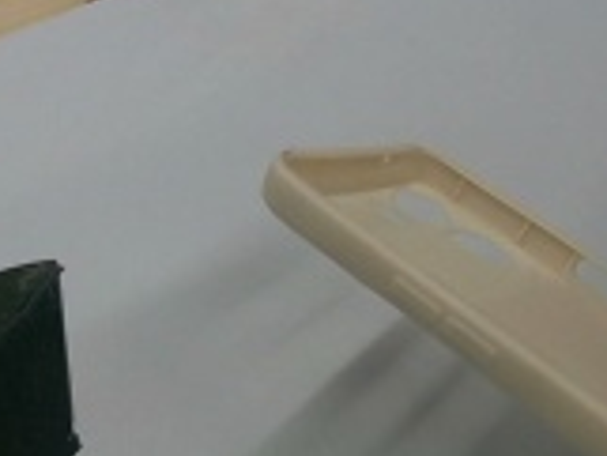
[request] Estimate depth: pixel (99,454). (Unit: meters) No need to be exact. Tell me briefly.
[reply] Measured from the camera, pixel (99,454) is 0.24 meters away.
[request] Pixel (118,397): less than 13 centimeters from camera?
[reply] No.
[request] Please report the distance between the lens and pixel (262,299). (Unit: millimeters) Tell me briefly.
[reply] The camera sees pixel (262,299) at a depth of 288 millimeters.
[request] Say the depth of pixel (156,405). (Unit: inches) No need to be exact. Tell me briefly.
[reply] The estimated depth of pixel (156,405) from the camera is 10 inches.
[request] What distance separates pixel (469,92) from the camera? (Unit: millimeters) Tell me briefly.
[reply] The z-distance from the camera to pixel (469,92) is 395 millimeters.
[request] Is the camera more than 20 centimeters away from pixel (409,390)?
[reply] Yes.
